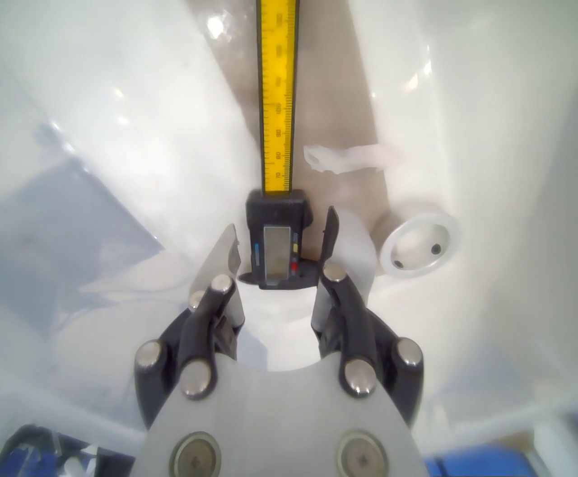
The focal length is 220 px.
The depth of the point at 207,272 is 9.5 centimetres.
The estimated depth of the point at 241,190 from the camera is 12.4 centimetres.
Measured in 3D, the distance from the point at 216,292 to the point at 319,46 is 11.0 centimetres.
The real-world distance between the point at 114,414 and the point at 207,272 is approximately 7.1 centimetres.
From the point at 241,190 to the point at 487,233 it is 17.3 centimetres.
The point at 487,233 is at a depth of 14.6 centimetres.
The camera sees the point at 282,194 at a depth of 10.9 centimetres.
